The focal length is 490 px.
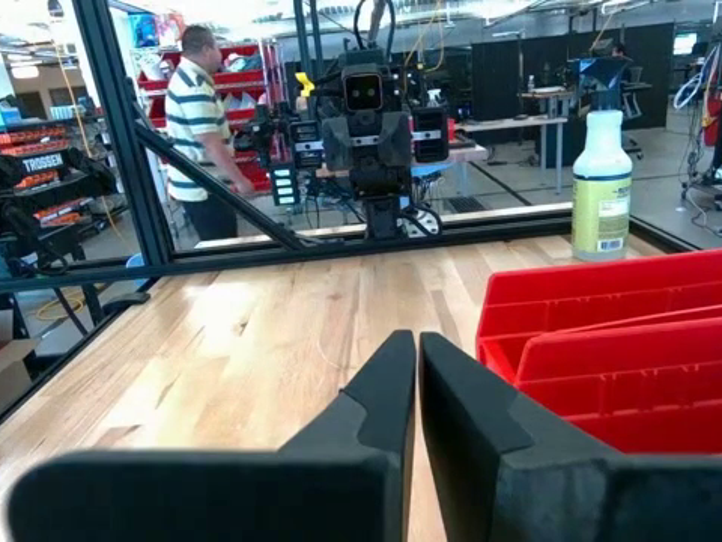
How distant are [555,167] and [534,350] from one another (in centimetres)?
503.4

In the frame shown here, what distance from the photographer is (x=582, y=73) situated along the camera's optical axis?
1.863 ft

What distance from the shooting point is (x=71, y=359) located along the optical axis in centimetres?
54.4

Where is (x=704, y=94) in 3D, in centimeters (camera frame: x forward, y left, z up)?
(353.9, -254.4, 130.8)

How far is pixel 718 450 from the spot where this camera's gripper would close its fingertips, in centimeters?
27.6

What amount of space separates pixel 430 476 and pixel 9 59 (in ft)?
17.718

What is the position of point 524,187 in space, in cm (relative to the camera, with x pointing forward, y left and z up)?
(443.2, -148.9, 76.2)

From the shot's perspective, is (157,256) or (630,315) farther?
(157,256)

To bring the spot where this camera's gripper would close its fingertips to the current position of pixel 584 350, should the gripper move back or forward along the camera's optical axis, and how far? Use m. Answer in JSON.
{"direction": "forward", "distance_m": 0.162}

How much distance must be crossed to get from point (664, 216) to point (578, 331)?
13.126 feet

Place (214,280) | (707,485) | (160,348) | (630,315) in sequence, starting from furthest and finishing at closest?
(214,280)
(160,348)
(630,315)
(707,485)

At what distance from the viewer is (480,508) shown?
0.216 ft

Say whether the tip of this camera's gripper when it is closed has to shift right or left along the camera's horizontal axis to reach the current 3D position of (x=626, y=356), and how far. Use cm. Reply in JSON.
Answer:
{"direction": "right", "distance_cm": 13.7}

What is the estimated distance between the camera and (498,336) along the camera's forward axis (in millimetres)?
369

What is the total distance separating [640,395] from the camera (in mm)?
275

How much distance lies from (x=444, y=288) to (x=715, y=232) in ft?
11.312

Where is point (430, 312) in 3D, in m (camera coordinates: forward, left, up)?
(0.549, -0.079, -0.046)

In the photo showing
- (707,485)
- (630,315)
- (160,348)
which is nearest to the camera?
(707,485)

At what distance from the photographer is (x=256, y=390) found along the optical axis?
443 millimetres

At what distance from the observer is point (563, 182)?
452.3 cm

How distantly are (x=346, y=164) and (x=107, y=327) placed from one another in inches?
14.26

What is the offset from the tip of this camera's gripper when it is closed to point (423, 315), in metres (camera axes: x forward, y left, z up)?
(0.434, -0.057, -0.031)

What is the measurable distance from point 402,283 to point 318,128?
0.219m

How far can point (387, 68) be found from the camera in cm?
57.7

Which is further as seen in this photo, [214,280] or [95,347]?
[214,280]

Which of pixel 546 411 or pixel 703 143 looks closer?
pixel 546 411

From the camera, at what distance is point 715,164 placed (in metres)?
3.749
